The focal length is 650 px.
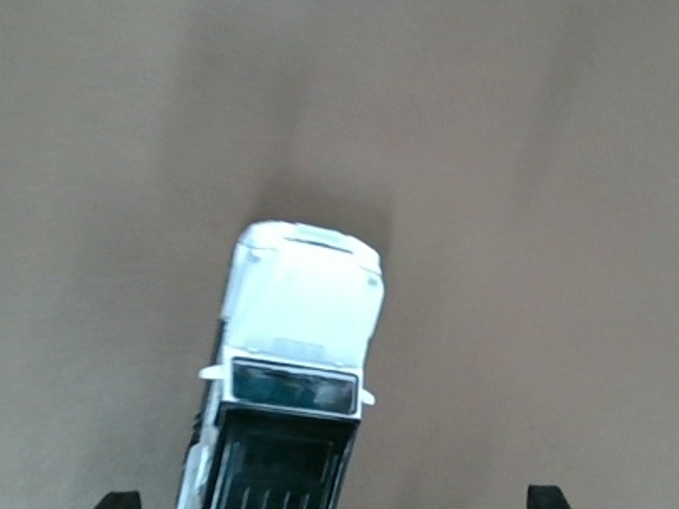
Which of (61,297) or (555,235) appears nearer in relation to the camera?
(61,297)

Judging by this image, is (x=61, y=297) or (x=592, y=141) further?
(x=592, y=141)

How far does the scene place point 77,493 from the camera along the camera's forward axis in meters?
0.245

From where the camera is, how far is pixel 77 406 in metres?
0.237

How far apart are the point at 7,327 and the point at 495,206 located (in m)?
0.178

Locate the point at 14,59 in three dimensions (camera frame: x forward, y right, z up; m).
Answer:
(0.205, -0.100, 0.060)

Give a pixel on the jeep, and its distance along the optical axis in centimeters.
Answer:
(282, 409), 19.0 centimeters

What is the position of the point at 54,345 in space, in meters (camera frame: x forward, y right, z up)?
(0.230, -0.098, -0.032)

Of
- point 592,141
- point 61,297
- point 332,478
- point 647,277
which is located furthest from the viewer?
point 647,277

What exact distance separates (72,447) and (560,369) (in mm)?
194

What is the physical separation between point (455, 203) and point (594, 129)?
0.062m

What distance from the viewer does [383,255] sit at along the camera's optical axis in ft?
0.799

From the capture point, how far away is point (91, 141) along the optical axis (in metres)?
0.215

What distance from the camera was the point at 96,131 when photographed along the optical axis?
0.215 m

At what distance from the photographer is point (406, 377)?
0.258 metres

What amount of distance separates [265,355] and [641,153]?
16.8 cm

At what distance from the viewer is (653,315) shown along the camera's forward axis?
0.273 m

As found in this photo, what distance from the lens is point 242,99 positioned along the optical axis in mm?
220
